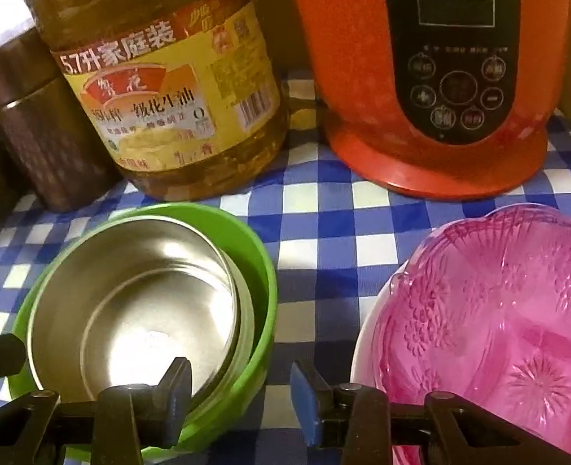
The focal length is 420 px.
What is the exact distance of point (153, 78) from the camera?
265mm

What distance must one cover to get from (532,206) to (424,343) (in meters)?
0.106

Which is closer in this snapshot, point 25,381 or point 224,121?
point 25,381

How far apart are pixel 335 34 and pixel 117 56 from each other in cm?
14.2

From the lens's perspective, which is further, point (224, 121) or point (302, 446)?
point (224, 121)

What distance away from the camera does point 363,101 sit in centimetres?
27.1

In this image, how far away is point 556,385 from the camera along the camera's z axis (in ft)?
0.600

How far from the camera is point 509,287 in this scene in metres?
0.216

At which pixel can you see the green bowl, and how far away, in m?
(256, 265), 0.187 m

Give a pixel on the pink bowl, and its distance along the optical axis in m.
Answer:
[540, 322], 0.206 m

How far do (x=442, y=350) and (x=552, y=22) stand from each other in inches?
8.10

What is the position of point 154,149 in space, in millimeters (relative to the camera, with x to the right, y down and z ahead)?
(-99, -65, 308)

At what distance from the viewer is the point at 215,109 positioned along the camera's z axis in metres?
0.297

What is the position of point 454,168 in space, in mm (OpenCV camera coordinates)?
(124, -48, 289)

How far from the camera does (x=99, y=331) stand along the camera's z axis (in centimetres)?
19.0

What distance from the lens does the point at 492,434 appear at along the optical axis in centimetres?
7.1

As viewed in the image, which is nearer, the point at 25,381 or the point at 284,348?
the point at 25,381

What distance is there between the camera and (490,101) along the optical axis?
0.228 meters

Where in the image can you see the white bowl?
(364, 357)

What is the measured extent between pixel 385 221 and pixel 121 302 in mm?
192
